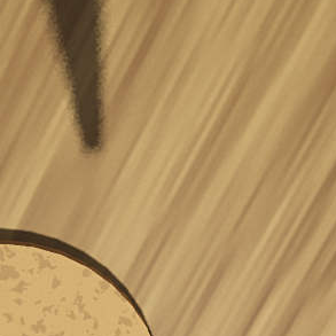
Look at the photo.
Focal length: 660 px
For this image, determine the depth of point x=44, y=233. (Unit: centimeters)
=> 19.6cm.
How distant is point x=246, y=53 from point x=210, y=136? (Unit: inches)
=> 1.0in.
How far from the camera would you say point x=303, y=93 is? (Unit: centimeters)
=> 20.1cm.
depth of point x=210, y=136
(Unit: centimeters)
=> 19.9cm.
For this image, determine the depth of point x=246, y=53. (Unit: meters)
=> 0.196m.
